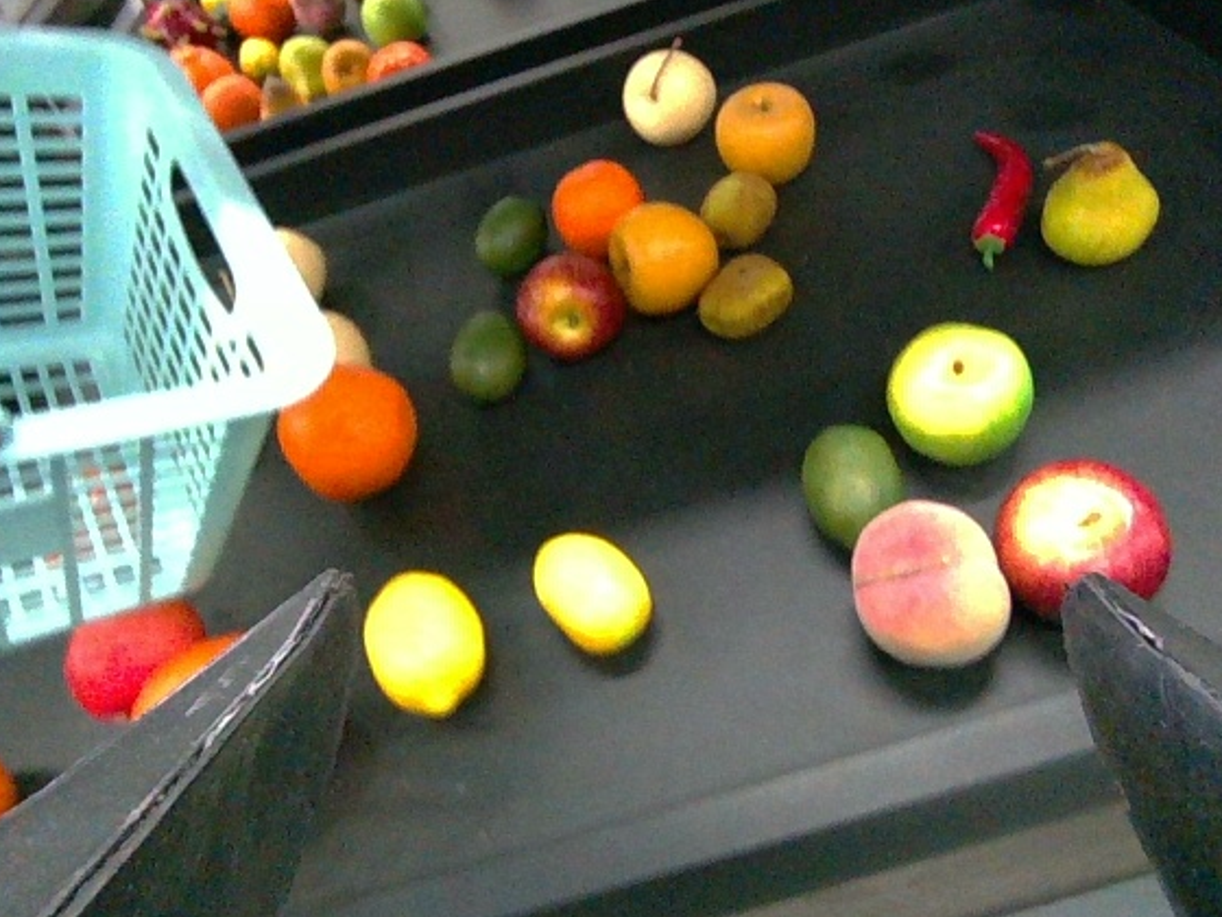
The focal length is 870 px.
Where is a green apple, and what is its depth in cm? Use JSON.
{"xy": [956, 391], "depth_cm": 49.2}
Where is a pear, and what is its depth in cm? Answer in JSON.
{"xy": [1096, 206], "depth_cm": 57.3}
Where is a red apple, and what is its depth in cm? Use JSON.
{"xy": [1083, 531], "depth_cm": 41.7}
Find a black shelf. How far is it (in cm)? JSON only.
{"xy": [655, 791], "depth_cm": 45.4}
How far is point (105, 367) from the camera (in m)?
0.57
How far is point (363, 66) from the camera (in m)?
1.13
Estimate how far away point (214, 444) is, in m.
0.36
